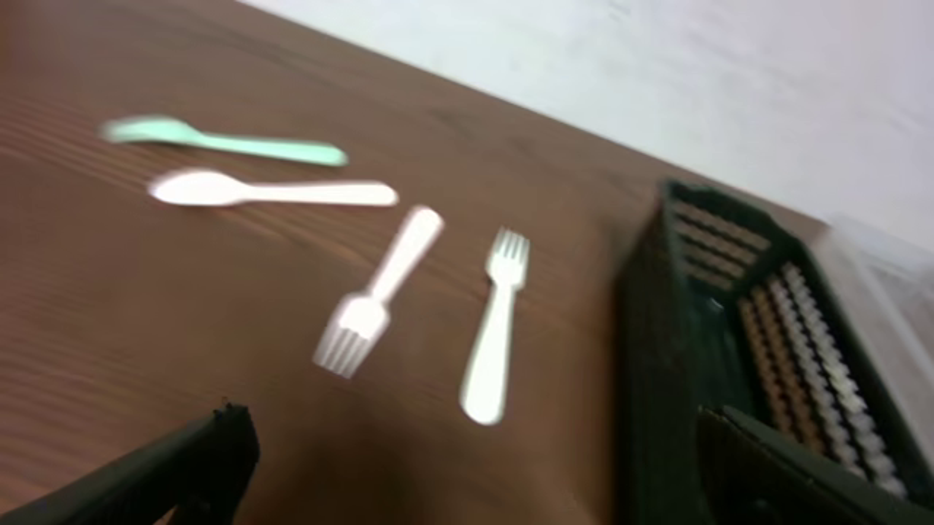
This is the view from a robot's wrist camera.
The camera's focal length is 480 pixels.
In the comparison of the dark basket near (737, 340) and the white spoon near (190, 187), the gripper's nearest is the white spoon.
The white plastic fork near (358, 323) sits twenty centimetres from the gripper's fingertips.
